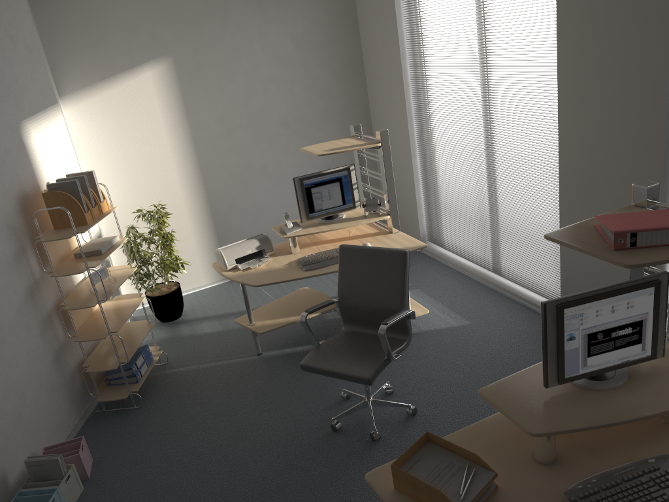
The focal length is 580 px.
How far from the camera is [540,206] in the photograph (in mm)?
4357

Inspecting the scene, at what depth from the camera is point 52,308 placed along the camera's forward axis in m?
4.03

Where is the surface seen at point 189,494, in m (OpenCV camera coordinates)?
(-0.84, 1.41, 3.35)

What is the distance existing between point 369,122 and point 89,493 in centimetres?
449

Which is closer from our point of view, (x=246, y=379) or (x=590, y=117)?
(x=590, y=117)

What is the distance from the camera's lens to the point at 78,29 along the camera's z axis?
5035mm

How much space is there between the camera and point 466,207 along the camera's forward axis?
5273 millimetres

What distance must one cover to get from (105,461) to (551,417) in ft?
9.45

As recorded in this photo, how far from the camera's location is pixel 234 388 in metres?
4.30

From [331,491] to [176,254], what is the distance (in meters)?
3.42

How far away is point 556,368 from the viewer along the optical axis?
224 centimetres

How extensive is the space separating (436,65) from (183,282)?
3.29 m

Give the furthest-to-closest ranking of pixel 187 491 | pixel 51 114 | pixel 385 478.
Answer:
pixel 51 114
pixel 187 491
pixel 385 478

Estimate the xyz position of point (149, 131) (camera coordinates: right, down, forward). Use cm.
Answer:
(-176, -113, 550)

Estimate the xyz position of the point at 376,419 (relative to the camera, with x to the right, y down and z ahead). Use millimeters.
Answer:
(270, 1077, 3710)

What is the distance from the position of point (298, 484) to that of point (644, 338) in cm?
201

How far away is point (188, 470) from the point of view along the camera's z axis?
354cm

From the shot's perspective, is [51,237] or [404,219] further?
[404,219]

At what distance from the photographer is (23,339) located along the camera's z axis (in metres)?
3.68

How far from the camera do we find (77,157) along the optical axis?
497cm

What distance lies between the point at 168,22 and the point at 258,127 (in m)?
1.27

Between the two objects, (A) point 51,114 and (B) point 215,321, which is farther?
(B) point 215,321

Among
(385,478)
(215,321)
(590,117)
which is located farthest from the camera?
(215,321)
